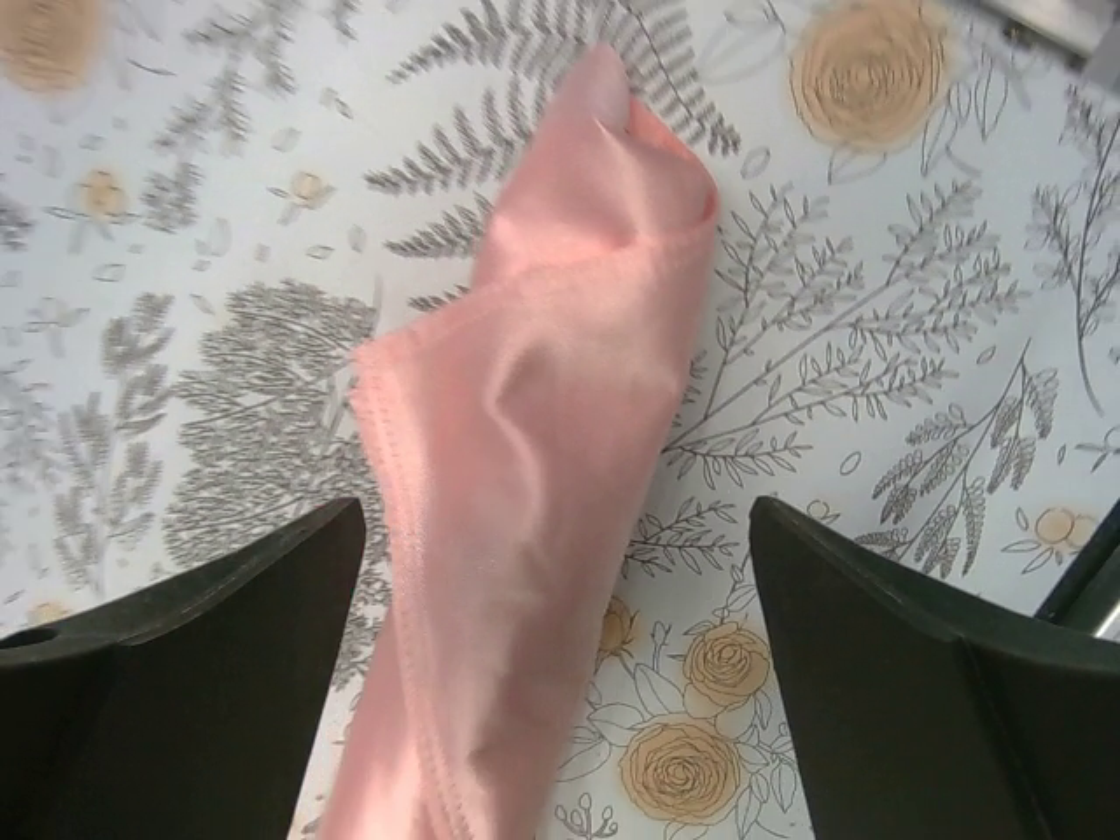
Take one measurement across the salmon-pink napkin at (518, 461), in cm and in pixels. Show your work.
True span ≈ 8.5 cm
Endpoints: (355, 408), (642, 501)
Apparent span = √((642 − 355)² + (501 − 408)²) = 302 px
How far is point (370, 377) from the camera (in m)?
0.193
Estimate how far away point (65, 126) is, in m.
0.206
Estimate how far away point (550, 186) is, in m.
0.158
